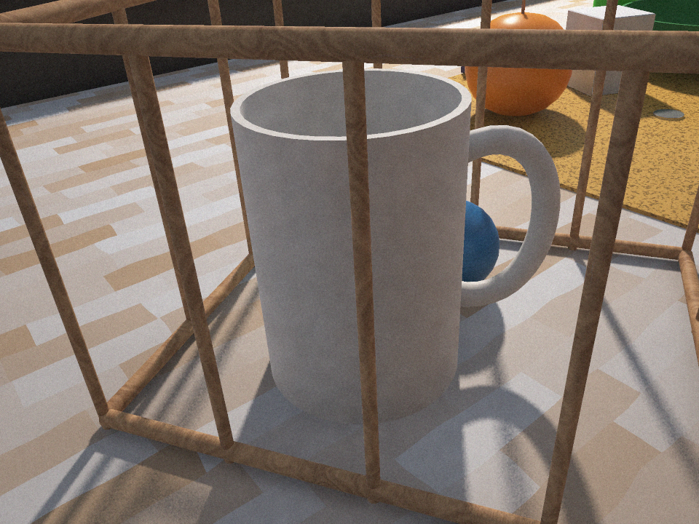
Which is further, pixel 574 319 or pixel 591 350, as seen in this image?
pixel 574 319

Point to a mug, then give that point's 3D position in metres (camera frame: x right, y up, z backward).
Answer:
(403, 232), at (0.016, 0.009, -0.177)

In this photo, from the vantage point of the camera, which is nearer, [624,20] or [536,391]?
[536,391]

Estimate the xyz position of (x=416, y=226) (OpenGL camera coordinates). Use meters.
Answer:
(0.020, 0.010, -0.178)

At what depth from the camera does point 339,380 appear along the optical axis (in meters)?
0.205

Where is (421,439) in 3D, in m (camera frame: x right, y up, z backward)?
(0.025, -0.062, -0.207)

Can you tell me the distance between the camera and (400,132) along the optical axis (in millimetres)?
162

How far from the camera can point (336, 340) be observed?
0.196m

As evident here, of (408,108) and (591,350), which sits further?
(408,108)

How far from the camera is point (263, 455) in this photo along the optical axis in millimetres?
196

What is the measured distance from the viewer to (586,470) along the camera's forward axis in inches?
7.59

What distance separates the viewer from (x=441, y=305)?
20.1 cm

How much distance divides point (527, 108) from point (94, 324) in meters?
0.345

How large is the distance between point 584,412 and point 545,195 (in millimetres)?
79

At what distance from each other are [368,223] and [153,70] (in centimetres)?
62.2

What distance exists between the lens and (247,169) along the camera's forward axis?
182 mm

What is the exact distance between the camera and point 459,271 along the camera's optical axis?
20.7 centimetres

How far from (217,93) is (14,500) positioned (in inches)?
18.64
